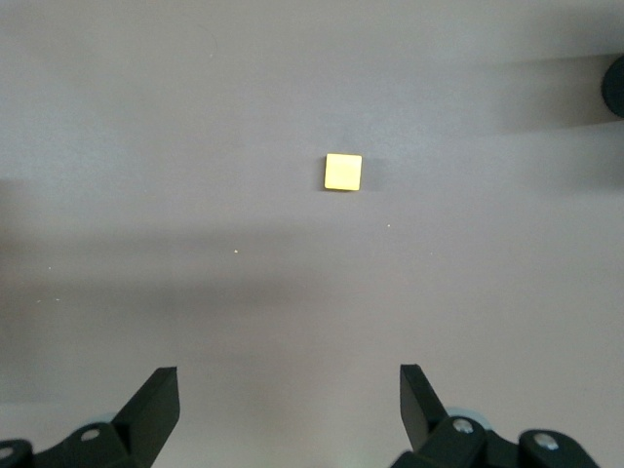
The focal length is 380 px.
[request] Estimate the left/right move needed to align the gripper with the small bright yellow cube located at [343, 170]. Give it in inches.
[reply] Right: 2.3 inches
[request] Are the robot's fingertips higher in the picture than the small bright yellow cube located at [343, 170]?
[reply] No
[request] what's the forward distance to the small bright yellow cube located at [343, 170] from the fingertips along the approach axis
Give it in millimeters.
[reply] 411 millimeters
